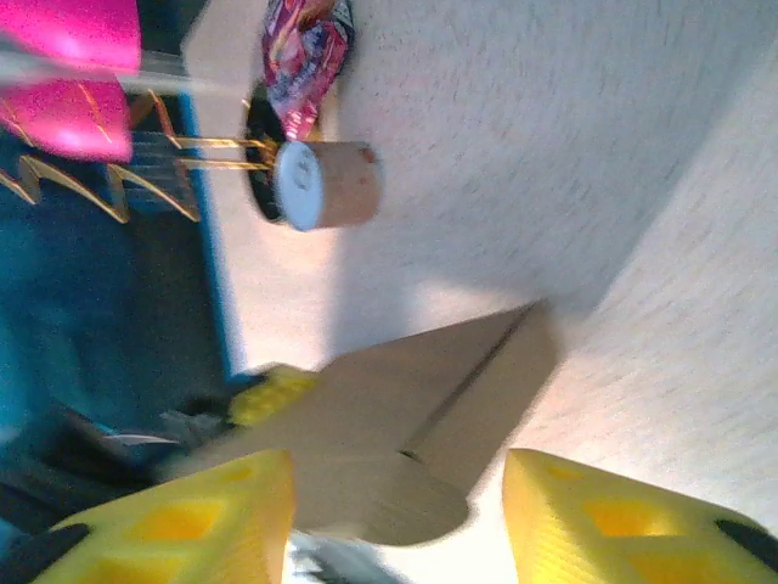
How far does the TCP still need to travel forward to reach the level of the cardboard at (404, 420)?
Estimated 10.5 cm.
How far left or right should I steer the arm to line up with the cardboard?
Around 0.4 cm right.
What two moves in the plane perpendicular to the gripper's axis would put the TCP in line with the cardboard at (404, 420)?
You'd move 0.4 cm right and 7.8 cm down.
